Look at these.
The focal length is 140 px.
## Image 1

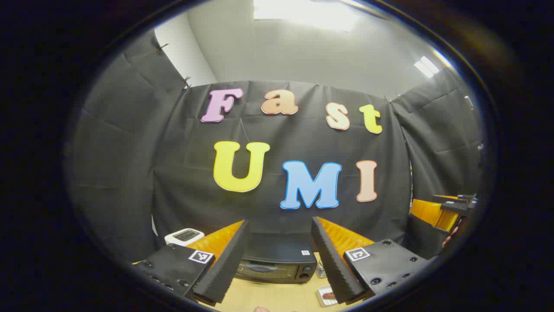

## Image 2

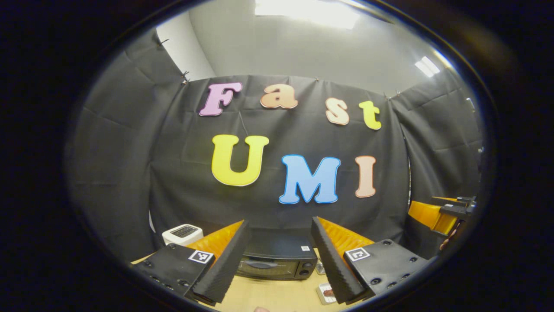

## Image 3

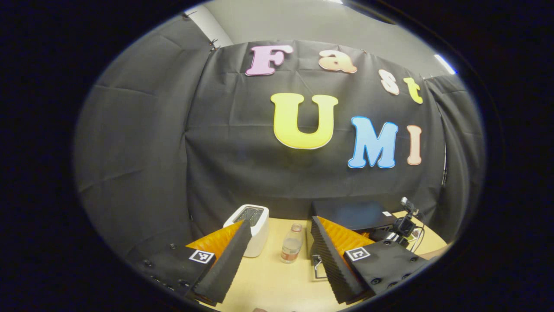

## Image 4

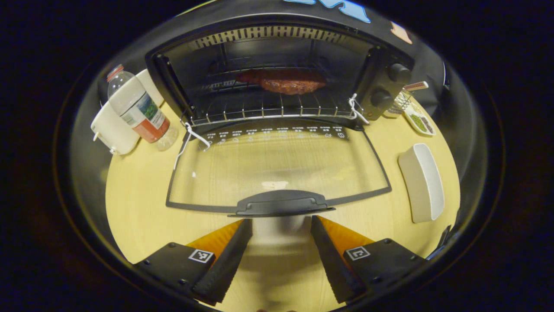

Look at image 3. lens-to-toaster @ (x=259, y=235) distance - 41.2 cm
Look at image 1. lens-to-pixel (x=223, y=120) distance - 87.3 cm
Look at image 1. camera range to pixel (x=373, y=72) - 137.2 cm
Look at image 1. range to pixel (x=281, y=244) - 52.9 cm
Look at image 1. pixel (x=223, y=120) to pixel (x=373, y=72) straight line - 233.9 cm
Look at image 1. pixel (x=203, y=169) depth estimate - 78.6 cm
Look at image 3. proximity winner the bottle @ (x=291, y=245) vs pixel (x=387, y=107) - The bottle @ (x=291, y=245)
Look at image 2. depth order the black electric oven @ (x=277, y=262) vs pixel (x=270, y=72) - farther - Pixel (x=270, y=72)
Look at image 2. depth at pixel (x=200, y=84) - 90.2 cm
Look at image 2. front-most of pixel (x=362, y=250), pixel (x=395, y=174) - Pixel (x=362, y=250)
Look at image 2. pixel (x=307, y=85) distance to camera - 89.7 cm
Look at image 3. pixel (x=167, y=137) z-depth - 55.3 cm
